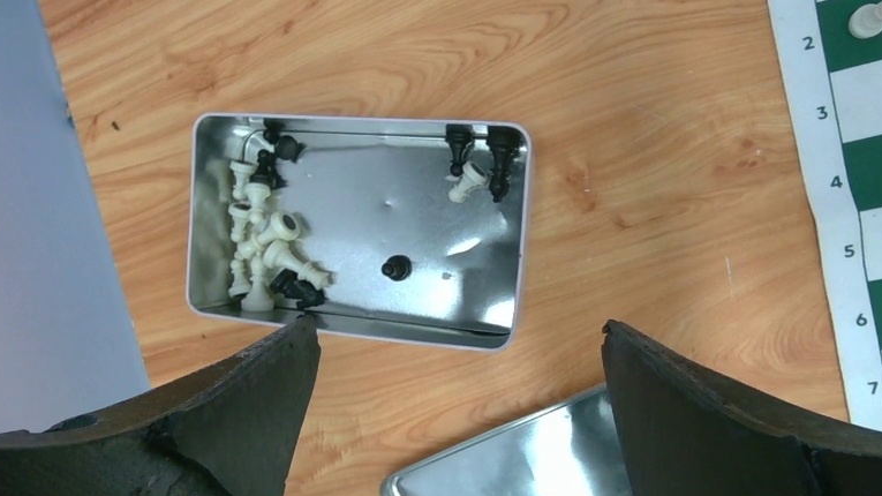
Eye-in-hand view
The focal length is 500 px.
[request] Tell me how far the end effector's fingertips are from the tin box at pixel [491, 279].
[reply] Approximately 15.2 centimetres.
